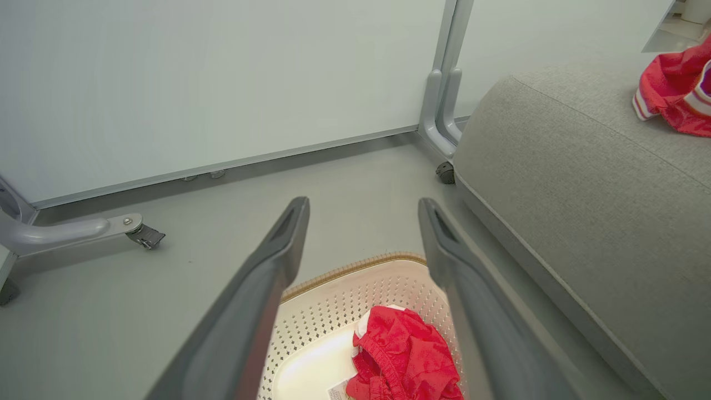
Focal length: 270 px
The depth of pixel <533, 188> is 418 mm.
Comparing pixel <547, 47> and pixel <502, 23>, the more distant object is pixel <547, 47>.
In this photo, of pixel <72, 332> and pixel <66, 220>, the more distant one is pixel <66, 220>.
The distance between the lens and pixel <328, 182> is 721 mm.
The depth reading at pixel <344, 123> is 705 mm.
